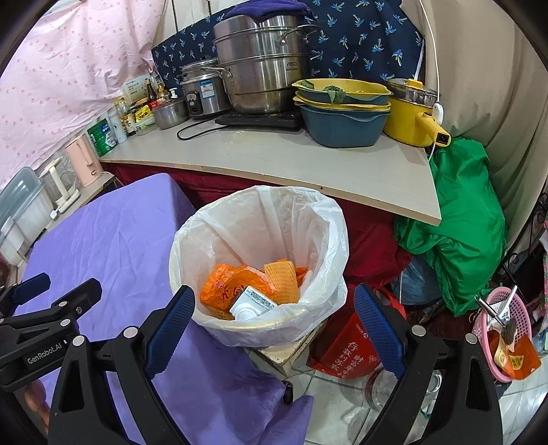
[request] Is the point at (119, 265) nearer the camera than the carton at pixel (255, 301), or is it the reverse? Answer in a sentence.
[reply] That's the carton at pixel (255, 301).
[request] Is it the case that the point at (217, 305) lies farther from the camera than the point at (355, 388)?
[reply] no
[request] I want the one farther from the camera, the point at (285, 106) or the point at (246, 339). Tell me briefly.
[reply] The point at (285, 106), by depth.
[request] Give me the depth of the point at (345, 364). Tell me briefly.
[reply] Somewhere near 59.6 centimetres.
